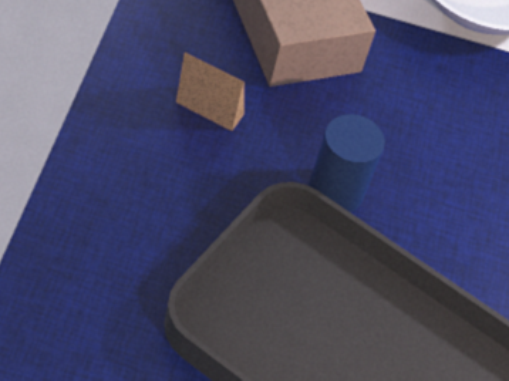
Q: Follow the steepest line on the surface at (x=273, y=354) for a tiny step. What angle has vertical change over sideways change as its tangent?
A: Around 0 degrees.
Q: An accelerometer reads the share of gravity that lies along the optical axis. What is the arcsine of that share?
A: Around 54 degrees.
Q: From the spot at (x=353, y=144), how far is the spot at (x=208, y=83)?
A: Around 121 mm.
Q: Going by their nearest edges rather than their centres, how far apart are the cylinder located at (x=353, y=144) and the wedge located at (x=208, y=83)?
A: Around 70 mm.
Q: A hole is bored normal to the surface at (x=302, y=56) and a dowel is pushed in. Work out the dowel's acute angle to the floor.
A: Around 0 degrees.
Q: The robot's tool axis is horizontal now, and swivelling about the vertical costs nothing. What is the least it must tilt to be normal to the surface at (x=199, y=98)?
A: Around 0 degrees.
